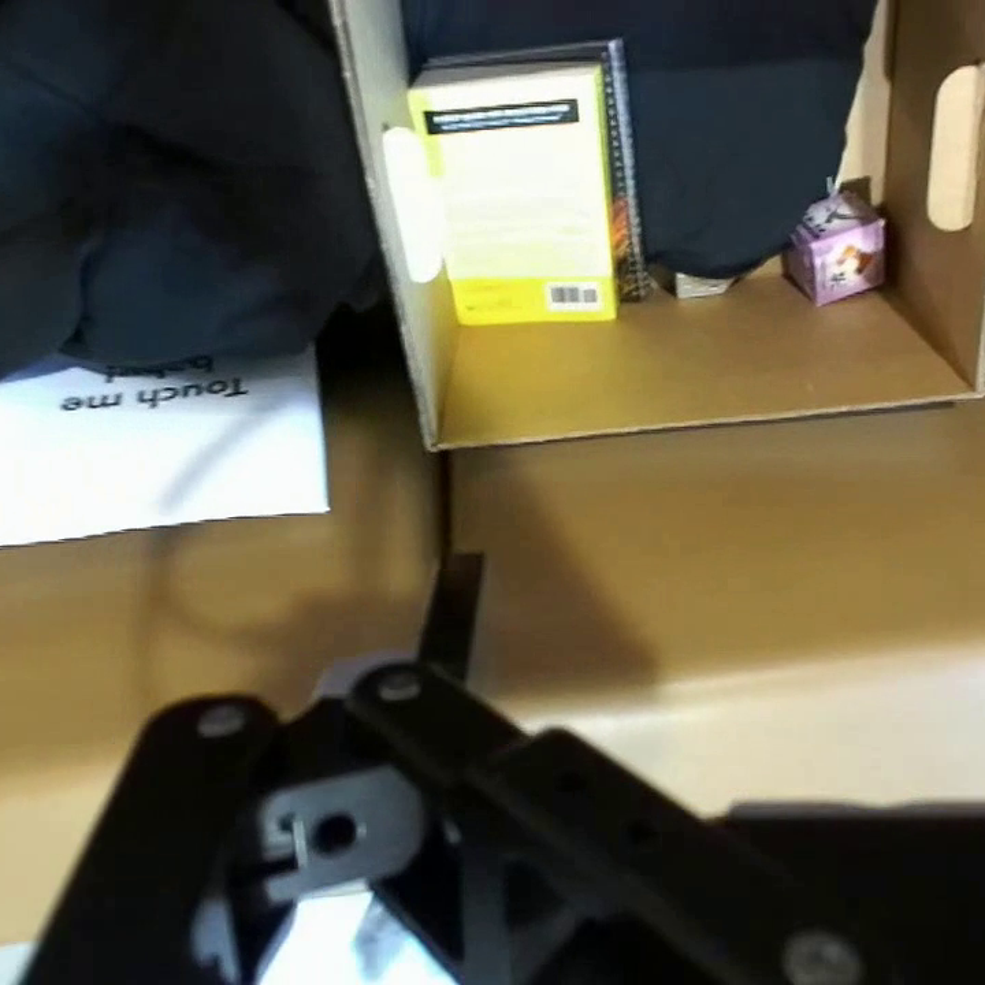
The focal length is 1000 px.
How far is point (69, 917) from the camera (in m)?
0.08
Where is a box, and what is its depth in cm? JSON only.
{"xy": [712, 370], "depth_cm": 76.6}
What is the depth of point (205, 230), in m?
0.67
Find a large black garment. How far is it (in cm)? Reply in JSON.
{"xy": [84, 205], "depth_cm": 65.5}
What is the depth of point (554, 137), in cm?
75.6
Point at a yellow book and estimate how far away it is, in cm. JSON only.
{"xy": [520, 193], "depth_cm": 78.4}
